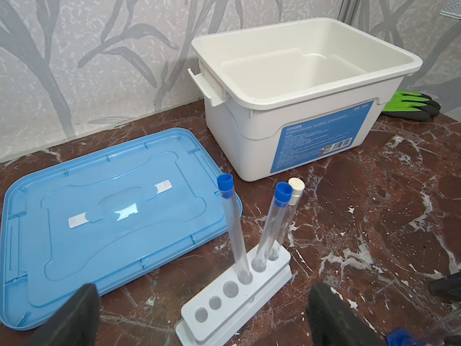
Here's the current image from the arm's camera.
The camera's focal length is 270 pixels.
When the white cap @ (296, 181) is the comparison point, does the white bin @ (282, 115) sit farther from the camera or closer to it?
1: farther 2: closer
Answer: 1
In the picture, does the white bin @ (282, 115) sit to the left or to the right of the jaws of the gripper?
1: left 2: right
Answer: 2
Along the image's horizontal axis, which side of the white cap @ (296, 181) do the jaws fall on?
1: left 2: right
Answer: 1
